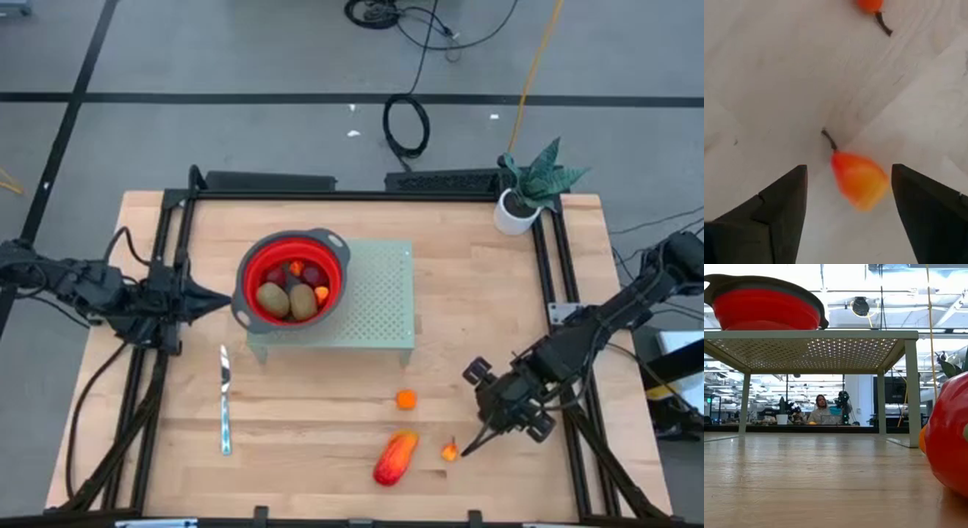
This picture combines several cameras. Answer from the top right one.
> how far forward must the claw go to be level with the stem at 833,144
A rough figure will do.
Approximately 4 centimeters
